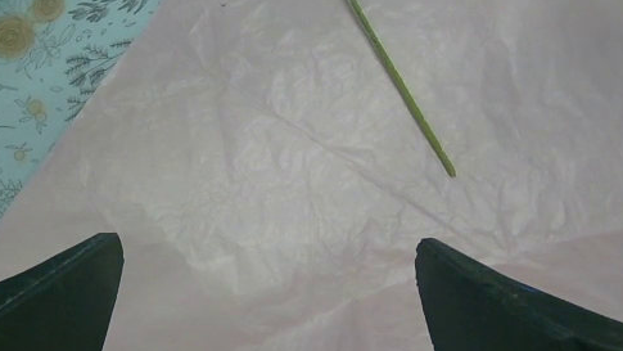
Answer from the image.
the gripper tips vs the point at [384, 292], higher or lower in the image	higher
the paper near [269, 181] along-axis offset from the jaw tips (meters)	0.185
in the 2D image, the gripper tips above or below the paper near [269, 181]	below
